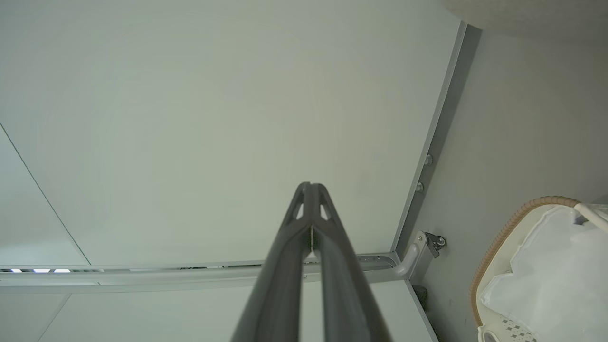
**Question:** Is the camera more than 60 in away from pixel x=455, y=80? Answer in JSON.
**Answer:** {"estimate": false}

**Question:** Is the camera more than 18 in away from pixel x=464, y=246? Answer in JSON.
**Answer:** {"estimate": true}

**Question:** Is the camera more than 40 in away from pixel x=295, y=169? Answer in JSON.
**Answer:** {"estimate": false}

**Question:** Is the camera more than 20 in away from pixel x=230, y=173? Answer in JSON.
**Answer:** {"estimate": true}

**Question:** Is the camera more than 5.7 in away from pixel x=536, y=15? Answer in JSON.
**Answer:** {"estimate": true}

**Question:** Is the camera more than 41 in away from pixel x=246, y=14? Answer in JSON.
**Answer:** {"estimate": false}

